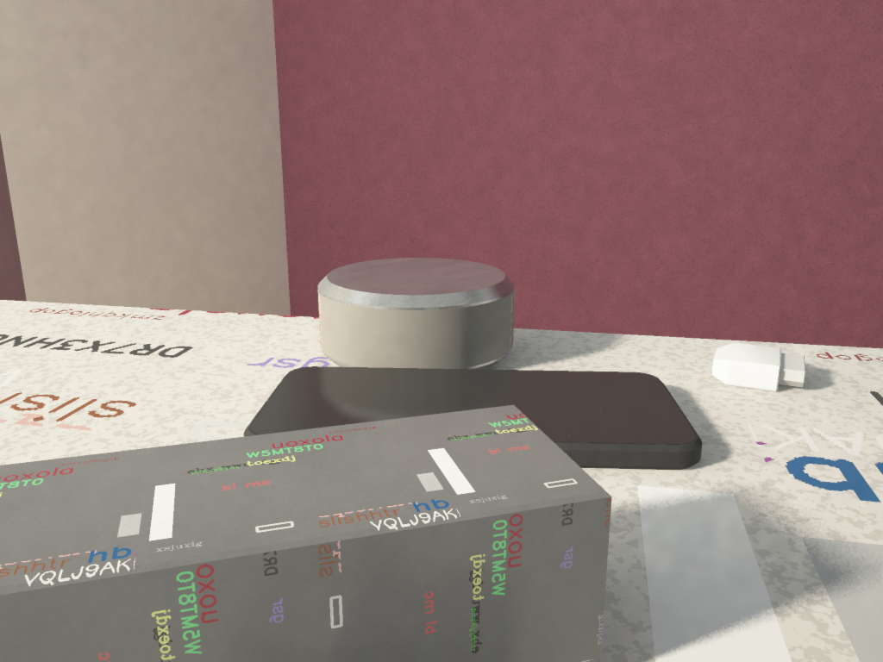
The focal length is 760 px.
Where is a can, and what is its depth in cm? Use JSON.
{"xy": [416, 314], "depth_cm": 28.9}
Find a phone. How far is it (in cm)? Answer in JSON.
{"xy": [552, 400], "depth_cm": 25.8}
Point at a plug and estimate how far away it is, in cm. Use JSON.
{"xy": [758, 367], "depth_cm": 28.8}
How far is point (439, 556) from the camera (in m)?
0.125
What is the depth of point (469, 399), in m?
0.259
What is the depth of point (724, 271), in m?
2.440
